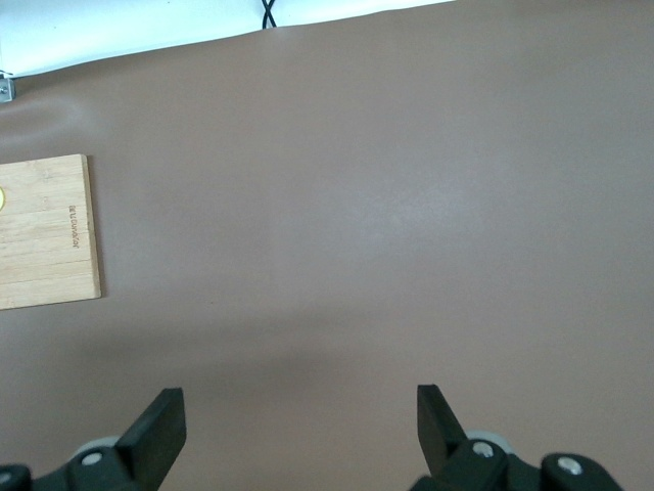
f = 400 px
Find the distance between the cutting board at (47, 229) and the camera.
64.4 centimetres.
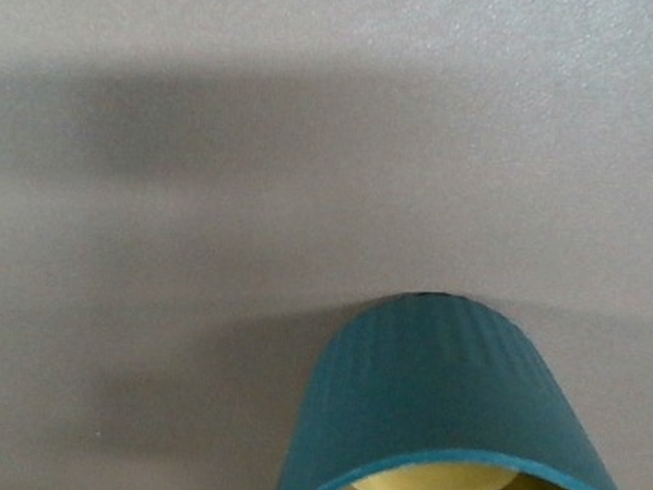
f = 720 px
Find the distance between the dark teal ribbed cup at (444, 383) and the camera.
15.2 centimetres.
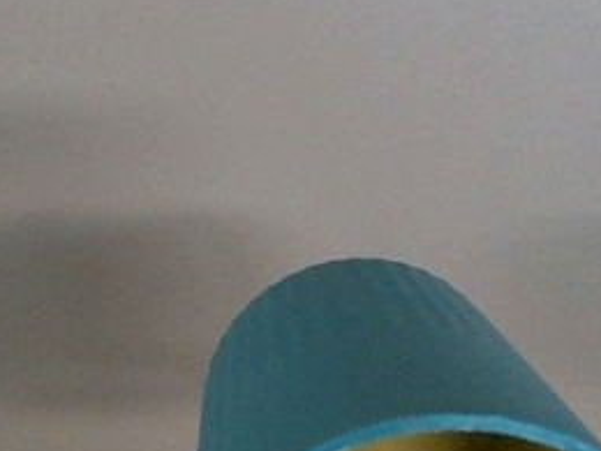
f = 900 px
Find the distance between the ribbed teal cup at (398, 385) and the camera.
14.4 centimetres.
